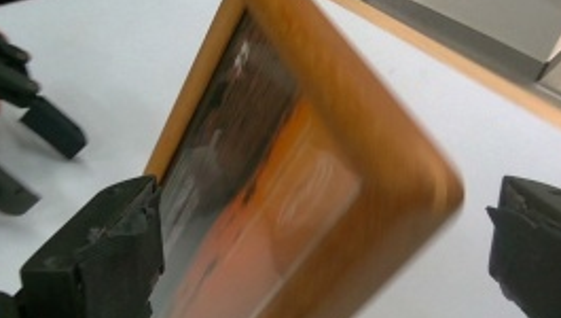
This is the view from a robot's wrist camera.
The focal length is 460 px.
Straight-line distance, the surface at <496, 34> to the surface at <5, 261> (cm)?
180.0 centimetres
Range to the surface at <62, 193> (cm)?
28.7 centimetres
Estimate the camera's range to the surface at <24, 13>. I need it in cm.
42.4 centimetres
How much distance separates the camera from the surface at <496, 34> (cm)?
169.4 centimetres
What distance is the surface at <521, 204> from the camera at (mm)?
85 millimetres
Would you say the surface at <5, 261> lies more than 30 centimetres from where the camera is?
no
